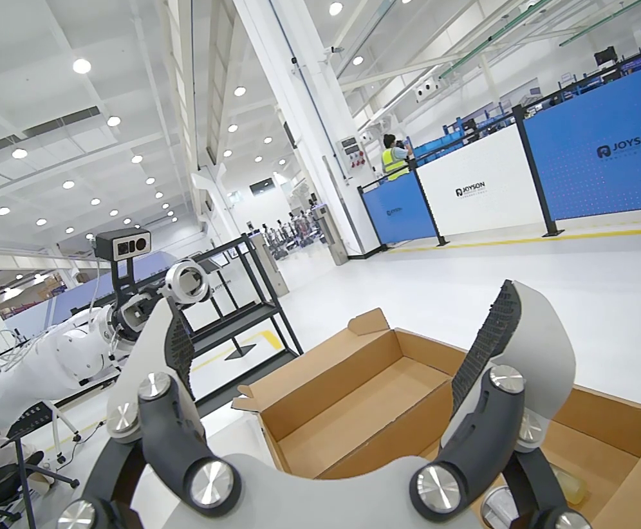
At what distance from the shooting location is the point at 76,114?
178.57 inches

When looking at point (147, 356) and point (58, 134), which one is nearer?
point (147, 356)

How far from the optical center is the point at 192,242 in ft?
20.16

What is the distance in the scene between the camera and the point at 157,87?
480.0 cm

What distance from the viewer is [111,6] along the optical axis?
133.30 inches

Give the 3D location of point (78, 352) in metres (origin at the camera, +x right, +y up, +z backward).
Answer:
(-0.329, -0.121, -0.430)

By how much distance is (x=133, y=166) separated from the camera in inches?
241.83

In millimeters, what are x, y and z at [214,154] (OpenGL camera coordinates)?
(-2115, 2107, -6276)

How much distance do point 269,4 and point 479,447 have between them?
4.57m

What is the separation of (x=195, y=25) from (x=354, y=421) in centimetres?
514.1

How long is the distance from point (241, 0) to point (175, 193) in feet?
13.77

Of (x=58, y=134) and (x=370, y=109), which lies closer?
(x=58, y=134)

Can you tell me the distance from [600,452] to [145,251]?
0.62m

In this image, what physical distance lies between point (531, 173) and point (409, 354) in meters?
2.88

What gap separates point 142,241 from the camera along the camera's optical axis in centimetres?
45.1

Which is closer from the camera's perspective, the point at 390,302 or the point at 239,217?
the point at 390,302

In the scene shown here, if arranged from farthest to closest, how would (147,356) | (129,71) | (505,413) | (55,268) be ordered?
(55,268) > (129,71) > (147,356) > (505,413)

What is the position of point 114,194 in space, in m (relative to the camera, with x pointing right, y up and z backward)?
(-4.040, 1.350, -6.309)

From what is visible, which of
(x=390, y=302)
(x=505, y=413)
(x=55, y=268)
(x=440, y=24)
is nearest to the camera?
(x=505, y=413)

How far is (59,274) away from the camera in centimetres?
595.7

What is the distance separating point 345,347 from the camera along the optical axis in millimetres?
742

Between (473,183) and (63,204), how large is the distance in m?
6.91

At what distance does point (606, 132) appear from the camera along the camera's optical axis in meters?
2.08
